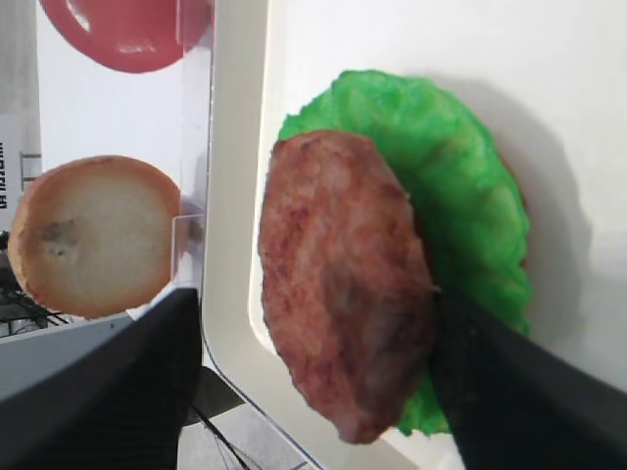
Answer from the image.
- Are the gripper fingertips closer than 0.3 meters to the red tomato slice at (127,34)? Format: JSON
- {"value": true}
